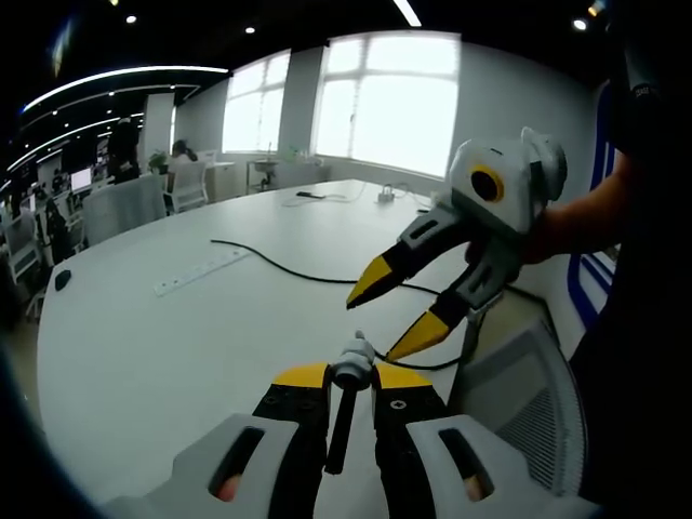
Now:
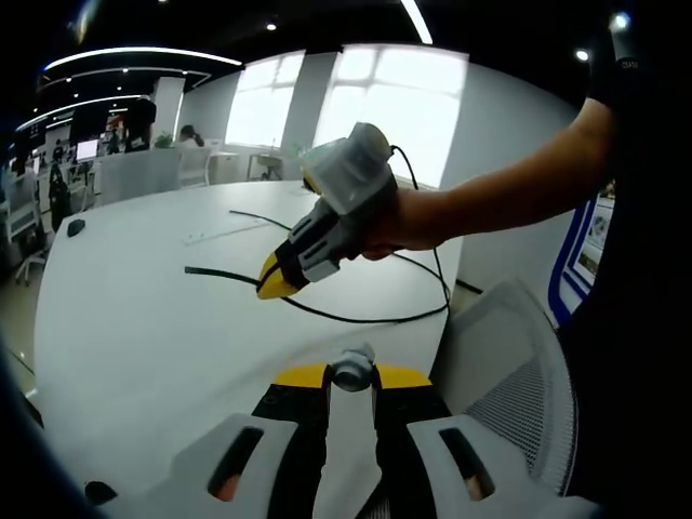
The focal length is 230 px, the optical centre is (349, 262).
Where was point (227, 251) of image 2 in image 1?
[200, 302]
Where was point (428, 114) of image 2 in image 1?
[426, 100]
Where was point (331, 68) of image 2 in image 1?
[319, 63]
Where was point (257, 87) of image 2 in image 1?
[248, 91]
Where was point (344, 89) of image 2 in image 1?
[335, 83]
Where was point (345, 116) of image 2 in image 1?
[339, 111]
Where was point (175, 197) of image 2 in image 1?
[158, 229]
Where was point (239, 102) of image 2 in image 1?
[231, 109]
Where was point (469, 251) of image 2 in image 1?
hidden
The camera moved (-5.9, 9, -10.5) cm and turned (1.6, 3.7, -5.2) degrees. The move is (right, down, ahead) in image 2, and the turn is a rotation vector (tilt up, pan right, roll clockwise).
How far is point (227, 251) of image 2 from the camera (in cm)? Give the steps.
In image 1: (200, 302)
Lens distortion: too large to triangulate
Depth by eye ≈ 48.4 cm
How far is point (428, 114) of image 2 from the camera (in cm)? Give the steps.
In image 1: (426, 100)
Lens distortion: too large to triangulate
Depth by eye ≈ 219.4 cm
